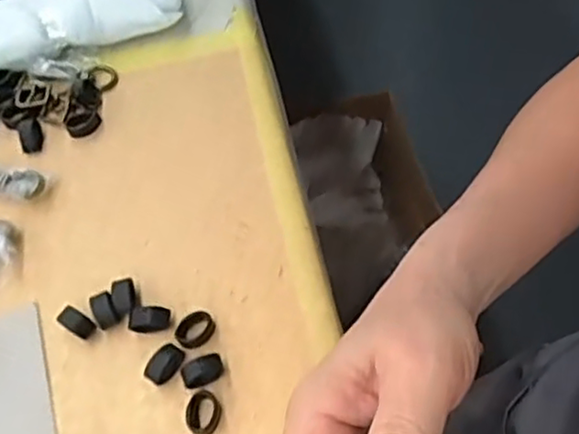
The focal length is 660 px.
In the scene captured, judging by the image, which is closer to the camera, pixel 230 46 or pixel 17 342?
pixel 17 342

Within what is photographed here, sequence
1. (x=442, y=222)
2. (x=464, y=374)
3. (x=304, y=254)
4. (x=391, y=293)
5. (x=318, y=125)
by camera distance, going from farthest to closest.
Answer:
1. (x=318, y=125)
2. (x=304, y=254)
3. (x=442, y=222)
4. (x=391, y=293)
5. (x=464, y=374)

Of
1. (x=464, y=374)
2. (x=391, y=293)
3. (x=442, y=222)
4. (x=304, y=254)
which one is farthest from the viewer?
(x=304, y=254)

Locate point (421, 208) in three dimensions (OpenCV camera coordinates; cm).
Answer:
(26.3, -1.7, 129.1)

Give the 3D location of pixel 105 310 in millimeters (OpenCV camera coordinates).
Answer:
(-98, 50, 379)

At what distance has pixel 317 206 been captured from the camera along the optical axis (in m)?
1.037

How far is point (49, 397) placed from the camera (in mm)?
369

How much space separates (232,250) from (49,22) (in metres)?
0.229

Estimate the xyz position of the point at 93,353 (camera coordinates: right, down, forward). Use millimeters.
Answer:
(-103, 73, 377)

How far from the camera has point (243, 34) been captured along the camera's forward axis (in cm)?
50.5

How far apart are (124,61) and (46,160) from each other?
95mm

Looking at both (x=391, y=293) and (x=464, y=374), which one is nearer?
(x=464, y=374)

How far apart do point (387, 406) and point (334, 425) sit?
0.025 m

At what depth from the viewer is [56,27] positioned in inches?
19.42

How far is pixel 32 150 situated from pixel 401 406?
1.099 feet

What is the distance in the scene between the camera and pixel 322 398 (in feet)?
0.802

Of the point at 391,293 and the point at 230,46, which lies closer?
the point at 391,293

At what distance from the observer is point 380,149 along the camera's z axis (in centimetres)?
121.8

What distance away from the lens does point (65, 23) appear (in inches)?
19.43

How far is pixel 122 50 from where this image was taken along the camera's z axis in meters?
0.505

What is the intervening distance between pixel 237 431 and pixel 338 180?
0.814 metres

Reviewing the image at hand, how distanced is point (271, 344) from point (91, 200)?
15.6cm

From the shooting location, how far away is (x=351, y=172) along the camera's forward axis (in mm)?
1142
